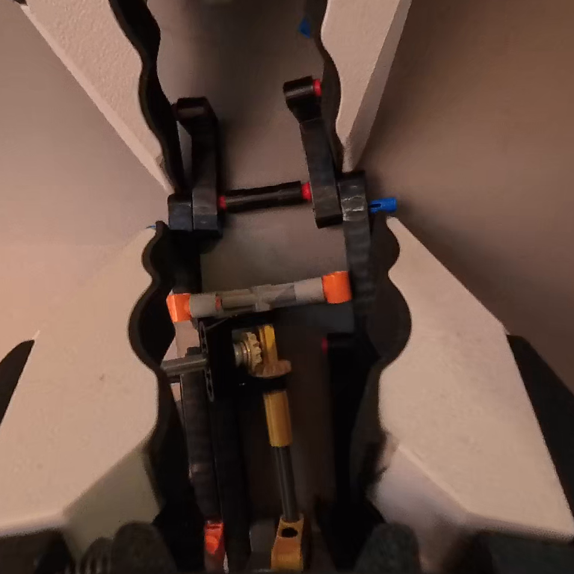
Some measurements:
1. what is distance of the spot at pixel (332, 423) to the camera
About 16 cm.
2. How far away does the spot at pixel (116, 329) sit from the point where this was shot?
About 9 cm.
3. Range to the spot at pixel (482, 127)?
About 15 cm.
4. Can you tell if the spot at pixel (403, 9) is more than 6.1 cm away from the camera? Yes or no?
Yes.
